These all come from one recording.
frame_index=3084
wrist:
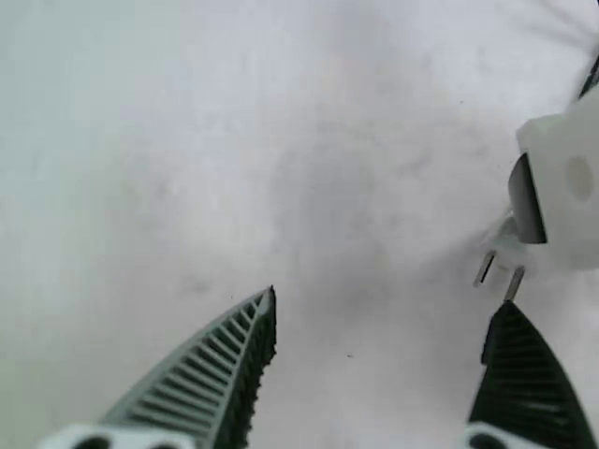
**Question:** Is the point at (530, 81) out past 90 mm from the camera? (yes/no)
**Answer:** Yes.

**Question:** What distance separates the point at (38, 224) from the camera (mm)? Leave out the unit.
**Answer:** 189

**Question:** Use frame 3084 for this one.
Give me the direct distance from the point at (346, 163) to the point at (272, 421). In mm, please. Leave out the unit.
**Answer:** 102

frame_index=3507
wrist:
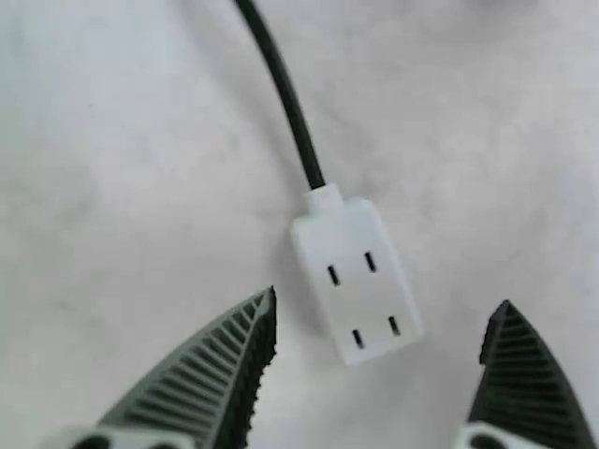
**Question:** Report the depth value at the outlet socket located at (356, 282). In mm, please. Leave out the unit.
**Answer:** 135

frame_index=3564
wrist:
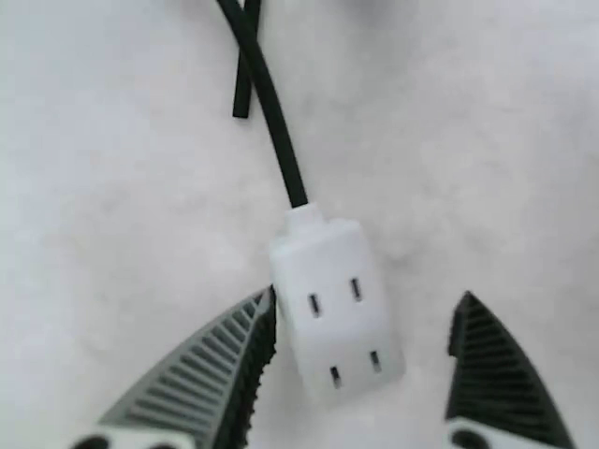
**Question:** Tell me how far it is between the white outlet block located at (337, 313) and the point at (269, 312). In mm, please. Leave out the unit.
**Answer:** 20

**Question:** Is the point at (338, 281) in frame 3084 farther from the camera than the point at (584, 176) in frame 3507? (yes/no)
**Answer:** Yes.

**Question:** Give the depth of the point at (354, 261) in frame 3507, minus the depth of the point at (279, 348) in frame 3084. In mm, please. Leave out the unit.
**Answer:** -26

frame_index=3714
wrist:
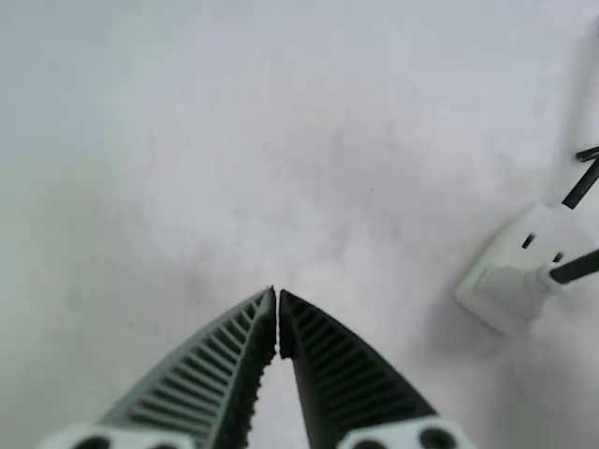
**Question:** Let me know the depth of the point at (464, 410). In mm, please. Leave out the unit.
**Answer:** 152

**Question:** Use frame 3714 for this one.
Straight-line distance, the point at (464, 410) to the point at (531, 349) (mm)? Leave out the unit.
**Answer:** 33

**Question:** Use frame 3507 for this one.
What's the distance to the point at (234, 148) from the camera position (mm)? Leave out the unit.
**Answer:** 129

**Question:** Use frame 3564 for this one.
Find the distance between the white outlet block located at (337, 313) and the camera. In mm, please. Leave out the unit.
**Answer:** 123

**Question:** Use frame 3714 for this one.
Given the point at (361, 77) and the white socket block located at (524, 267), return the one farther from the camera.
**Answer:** point at (361, 77)

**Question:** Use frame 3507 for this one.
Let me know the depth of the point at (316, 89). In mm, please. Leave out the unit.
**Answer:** 126

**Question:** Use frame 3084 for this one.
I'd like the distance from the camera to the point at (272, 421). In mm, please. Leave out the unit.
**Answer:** 153

